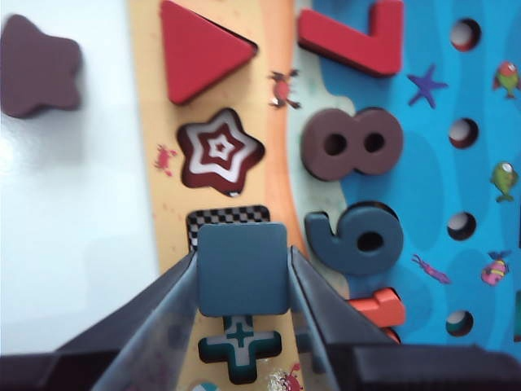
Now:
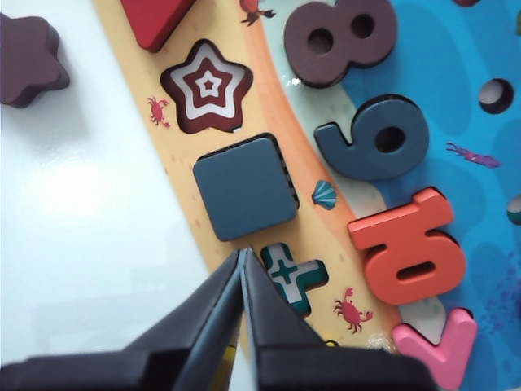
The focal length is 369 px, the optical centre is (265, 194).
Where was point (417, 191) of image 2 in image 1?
[378, 288]
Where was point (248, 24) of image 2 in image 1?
[275, 108]
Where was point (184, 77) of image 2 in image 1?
[199, 134]
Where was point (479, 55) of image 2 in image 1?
[456, 191]
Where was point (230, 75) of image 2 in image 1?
[244, 145]
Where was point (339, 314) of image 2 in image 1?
[283, 385]
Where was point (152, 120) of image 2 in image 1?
[155, 165]
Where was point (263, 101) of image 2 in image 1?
[267, 177]
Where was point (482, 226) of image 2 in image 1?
[424, 330]
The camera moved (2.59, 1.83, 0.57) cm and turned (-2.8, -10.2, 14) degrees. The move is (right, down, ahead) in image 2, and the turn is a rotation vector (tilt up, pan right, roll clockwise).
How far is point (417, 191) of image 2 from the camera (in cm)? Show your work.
In image 1: (378, 288)
Lens distortion: small
With the camera's turn undone = (378, 288) rotated by (2.8, 10.2, -14) degrees = (472, 235)
Disparity in x = 472 − 417 = 55 px
Pixels from centre = 472 − 265 = 207 px
Depth = (focal length × move right − pixels from centre × move ahead) / disparity = (369 × 2.59 − 207 × 0.57) / 55 = (955.71 − 117.99) / 55 = 837.72 / 55 = 15.2 cm
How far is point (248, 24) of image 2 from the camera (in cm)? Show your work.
In image 1: (275, 108)
Lens distortion: small
With the camera's turn undone = (275, 108) rotated by (2.8, 10.2, -14) degrees = (317, 79)
Disparity in x = 317 − 248 = 69 px
Pixels from centre = 317 − 265 = 52 px
Depth = (focal length × move right − pixels from centre × move ahead) / disparity = (369 × 2.59 − 52 × 0.57) / 69 = (955.71 − 29.64) / 69 = 926.07 / 69 = 13.4 cm
